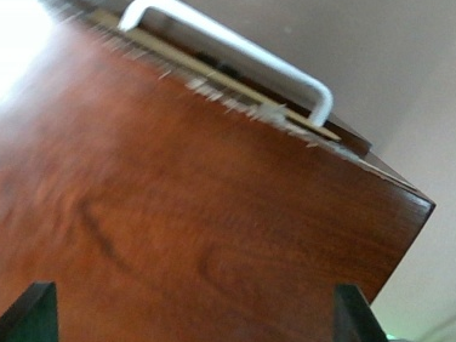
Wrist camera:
vertical gripper-frame offset to the handle at <164, 3>, in centimetres?
Up by 12.7 cm.

Is the handle at <164, 3> beyond where the jaws end up after a 13 cm advance along their pointing direction? Return a boolean.
True

What direction, left or right, puts the gripper in line with the handle at <164, 3>?
Left.

